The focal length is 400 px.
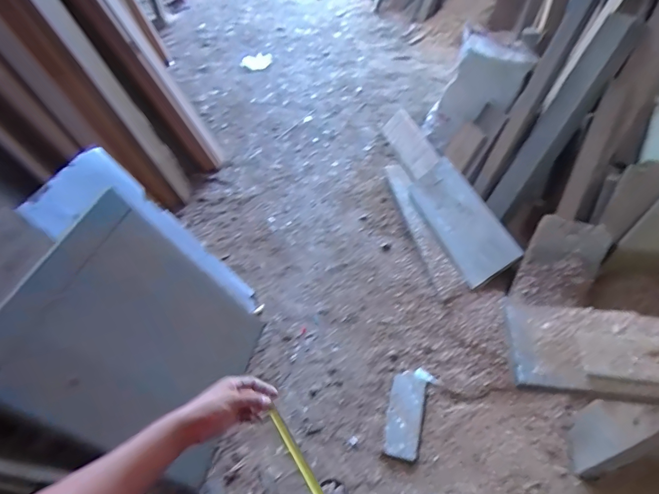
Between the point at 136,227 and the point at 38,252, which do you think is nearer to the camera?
the point at 38,252

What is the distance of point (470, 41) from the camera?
174.4 cm

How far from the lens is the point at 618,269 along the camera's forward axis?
1408mm

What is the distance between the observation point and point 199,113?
99.98 inches

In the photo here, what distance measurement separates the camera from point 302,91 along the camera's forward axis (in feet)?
8.963

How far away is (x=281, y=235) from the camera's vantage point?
2005 millimetres

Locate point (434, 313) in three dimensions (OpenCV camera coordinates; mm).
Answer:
(437, 277, 1655)

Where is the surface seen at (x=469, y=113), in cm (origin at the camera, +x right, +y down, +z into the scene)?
(68.4, -65.7, 195.1)

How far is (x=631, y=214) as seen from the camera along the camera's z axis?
4.640 feet

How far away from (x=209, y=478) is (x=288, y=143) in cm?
180.7

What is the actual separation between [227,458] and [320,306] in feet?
2.222

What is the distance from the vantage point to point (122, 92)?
82.19 inches

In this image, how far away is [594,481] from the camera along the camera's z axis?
121.1cm

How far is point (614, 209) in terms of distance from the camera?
4.727ft

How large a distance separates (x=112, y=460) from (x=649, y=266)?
1702mm

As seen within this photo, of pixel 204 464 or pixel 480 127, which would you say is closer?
pixel 204 464

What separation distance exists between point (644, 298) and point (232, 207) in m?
1.842

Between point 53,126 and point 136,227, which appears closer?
point 136,227

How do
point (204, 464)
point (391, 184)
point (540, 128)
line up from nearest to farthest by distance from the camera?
1. point (204, 464)
2. point (540, 128)
3. point (391, 184)

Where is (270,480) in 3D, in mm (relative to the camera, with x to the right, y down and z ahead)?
(-194, 773, 1317)

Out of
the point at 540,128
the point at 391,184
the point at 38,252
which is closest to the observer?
the point at 38,252

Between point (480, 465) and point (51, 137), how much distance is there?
1989mm

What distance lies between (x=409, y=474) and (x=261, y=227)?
1.270 metres
